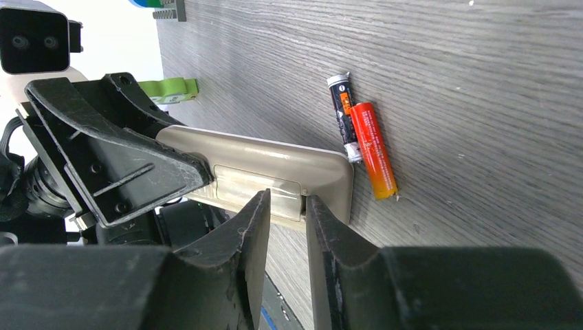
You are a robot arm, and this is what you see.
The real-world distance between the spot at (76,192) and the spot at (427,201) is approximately 0.210 m.
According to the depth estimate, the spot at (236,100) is 0.269 m from the camera.
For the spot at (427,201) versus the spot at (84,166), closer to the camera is the spot at (427,201).
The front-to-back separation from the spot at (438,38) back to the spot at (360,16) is 0.026 m.
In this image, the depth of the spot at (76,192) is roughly 0.193 m.
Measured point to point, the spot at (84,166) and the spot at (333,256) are 0.184 m apart.
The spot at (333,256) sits 0.071 m from the camera.
